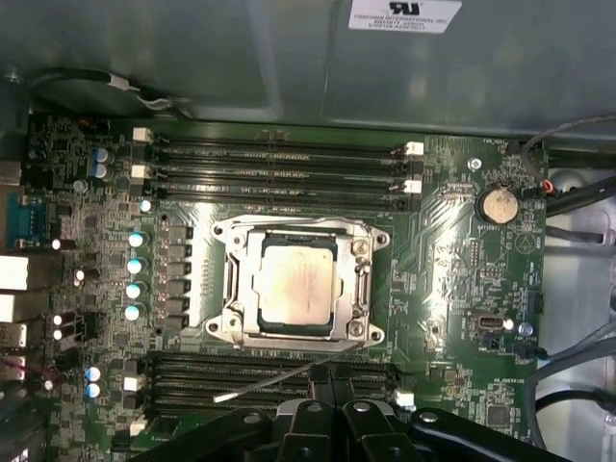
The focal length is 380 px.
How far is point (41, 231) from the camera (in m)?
0.218
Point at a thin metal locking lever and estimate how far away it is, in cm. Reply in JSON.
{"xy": [269, 381], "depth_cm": 21.7}
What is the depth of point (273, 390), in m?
0.217
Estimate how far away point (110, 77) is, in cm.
17.2
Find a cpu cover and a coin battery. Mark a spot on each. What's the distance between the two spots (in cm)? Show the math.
Cpu cover: pixel (364, 279), depth ≈ 21.5 cm
Coin battery: pixel (498, 202), depth ≈ 21.5 cm
Difference across the image ≈ 8.8 cm
Depth difference = 21.5 - 21.5 = 0.0 cm
Distance = √(difference across the image² + depth difference²) = √(8.8² + 0.0²) = 8.8 cm
